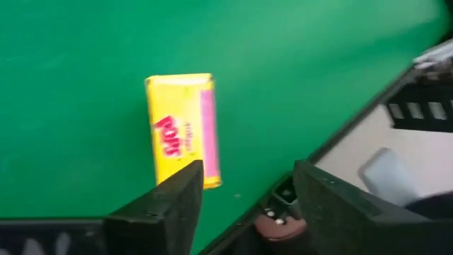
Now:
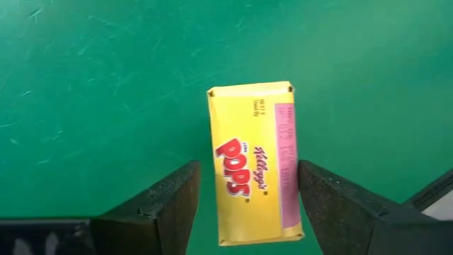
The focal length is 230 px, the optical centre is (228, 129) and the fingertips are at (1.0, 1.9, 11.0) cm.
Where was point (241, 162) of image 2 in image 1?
[174, 133]
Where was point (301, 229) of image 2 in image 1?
[220, 178]
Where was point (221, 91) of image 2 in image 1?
[158, 79]
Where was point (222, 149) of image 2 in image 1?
[159, 123]
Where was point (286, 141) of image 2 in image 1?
[207, 116]
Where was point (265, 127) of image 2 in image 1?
[192, 107]
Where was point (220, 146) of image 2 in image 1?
[157, 122]
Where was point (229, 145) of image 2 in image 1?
[165, 120]
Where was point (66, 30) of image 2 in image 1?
out of view
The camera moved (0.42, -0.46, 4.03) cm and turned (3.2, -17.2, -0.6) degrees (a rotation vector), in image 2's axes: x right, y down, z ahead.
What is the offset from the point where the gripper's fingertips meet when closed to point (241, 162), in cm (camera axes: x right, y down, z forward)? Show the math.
Same point in image 1: (174, 133)
Lens distortion: small
Corrected for the turn = (174, 133) rotated by (-3.2, 17.2, 0.6) degrees = (244, 146)
Parallax in y = 146 − 162 = -16 px
Pixels from centre = 146 − 129 = 17 px
Depth = (focal length × move down − pixels from centre × move ahead) / parallax = (230 × (-0.46) − 17 × 4.03) / (-16) = (-105.8 − 68.51) / (-16) = -174.31 / (-16) = 10.9 cm
Right of the camera = (x − centre x) × depth / focal length = (241 − 228) × 10.9 / 230 = 0.6 cm
Down from the camera = (y − centre y) × depth / focal length = (162 − 129) × 10.9 / 230 = 1.6 cm
From the fingertips = (right, down, depth) − fingertips = (0.6, 1.6, 10.9) − (1.0, 1.9, 11.0) = (-0.4, -0.3, -0.1) cm
Would closing now pinch that exact spot? yes
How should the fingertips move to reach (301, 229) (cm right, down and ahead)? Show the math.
Same point in image 1: (220, 178)
Lens distortion: small
Corrected for the turn = (220, 178) rotated by (-3.2, 17.2, 0.6) degrees = (290, 194)
Parallax in y = 194 − 229 = -35 px
Pixels from centre = 194 − 129 = 65 px
Depth = (focal length × move down − pixels from centre × move ahead) / parallax = (230 × (-0.46) − 65 × 4.03) / (-35) = (-105.8 − 261.95) / (-35) = -367.75 / (-35) = 10.5 cm
Right of the camera = (x − centre x) × depth / focal length = (301 − 228) × 10.5 / 230 = 3.3 cm
Down from the camera = (y − centre y) × depth / focal length = (229 − 129) × 10.5 / 230 = 4.6 cm
From the fingertips = (right, down, depth) − fingertips = (3.3, 4.6, 10.5) − (1.0, 1.9, 11.0) = (2.3, 2.7, -0.5) cm
Would closing now pinch that exact spot? no
